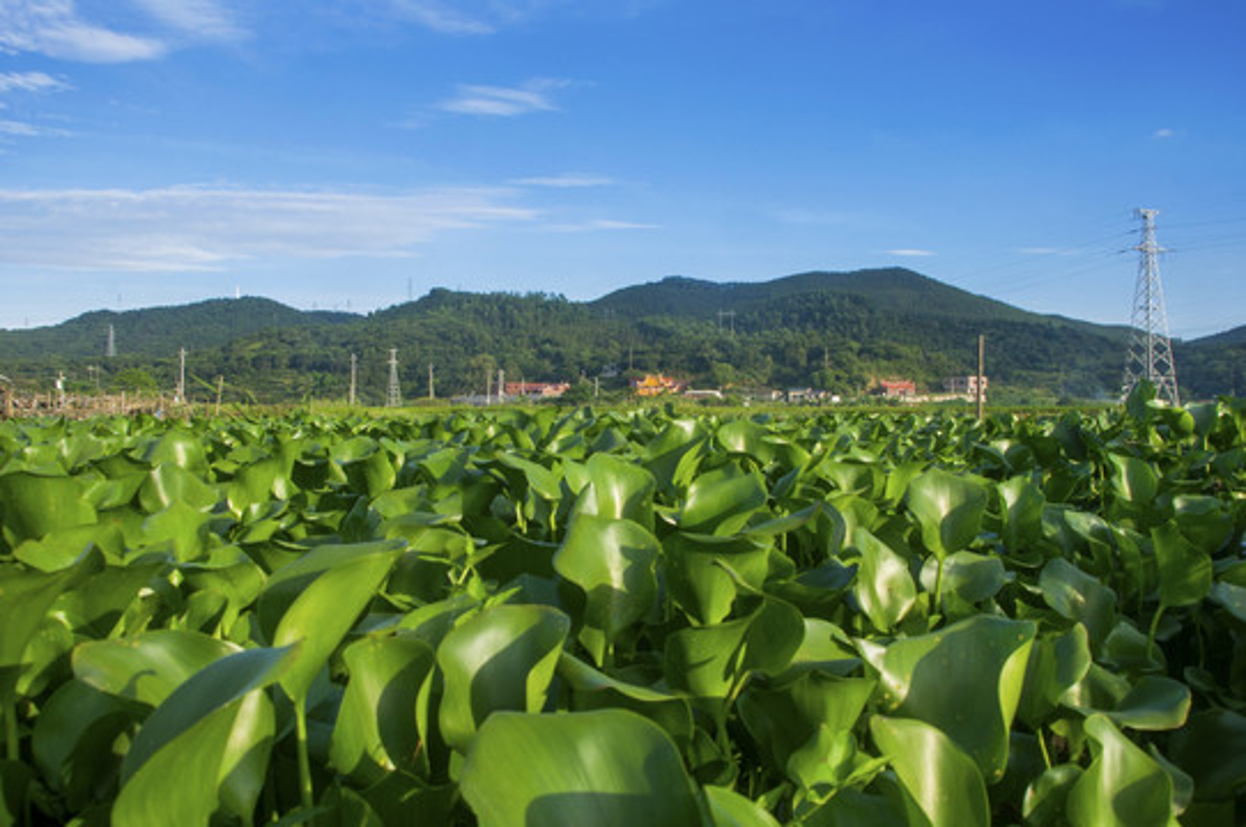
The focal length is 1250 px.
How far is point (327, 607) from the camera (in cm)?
82.6
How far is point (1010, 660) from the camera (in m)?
0.850
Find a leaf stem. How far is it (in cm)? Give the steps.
Pixel: (304, 756)
Edge pixels: (300, 701), (306, 807)
Size in the image = √((306 - 300)² + (807 - 701)²) = 106 px
Actual size ≈ 7.1 cm
Depth = focal length · actual size / size in the image = 1250 · 7.1 / 106 = 83.7 cm
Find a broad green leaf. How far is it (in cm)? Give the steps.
Pixel: (959, 683)
Edge pixels: (860, 642), (1014, 706)
Size in the image = √((1014 - 860)² + (706 - 642)²) = 167 px
Actual size ≈ 11.7 cm
Depth = focal length · actual size / size in the image = 1250 · 11.7 / 167 = 87.6 cm
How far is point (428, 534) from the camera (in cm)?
122.8
